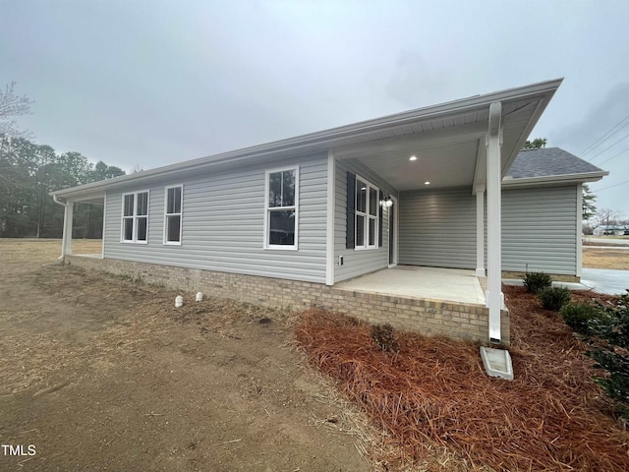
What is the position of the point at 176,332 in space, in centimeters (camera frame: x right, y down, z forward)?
(-221, 155, 415)

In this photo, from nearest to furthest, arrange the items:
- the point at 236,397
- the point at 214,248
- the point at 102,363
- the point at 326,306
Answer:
the point at 236,397 → the point at 102,363 → the point at 326,306 → the point at 214,248

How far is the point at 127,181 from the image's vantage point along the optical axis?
764cm

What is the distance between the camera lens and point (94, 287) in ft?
23.7

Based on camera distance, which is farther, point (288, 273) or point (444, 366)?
point (288, 273)

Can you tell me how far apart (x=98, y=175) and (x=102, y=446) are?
41637 millimetres

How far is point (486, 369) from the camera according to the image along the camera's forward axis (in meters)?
2.69

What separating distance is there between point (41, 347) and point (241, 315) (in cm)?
270

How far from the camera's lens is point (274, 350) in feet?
11.5

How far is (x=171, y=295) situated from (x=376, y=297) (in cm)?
510

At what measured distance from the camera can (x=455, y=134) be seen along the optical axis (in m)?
3.58

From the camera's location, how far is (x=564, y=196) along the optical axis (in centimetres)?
696

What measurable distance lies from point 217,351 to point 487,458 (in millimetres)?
3039

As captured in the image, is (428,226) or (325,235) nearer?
(325,235)

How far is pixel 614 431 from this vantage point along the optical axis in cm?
188

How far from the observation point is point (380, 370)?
274cm

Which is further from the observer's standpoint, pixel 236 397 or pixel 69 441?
pixel 236 397

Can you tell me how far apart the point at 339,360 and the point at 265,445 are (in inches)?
51.0

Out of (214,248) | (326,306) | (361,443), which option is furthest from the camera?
(214,248)

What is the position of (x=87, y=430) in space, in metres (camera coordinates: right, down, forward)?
(-1.76, 1.51, 2.02)

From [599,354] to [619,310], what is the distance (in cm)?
42

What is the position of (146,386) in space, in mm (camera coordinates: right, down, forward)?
(-1705, 1535, 2643)

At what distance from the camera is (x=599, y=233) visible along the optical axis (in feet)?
162
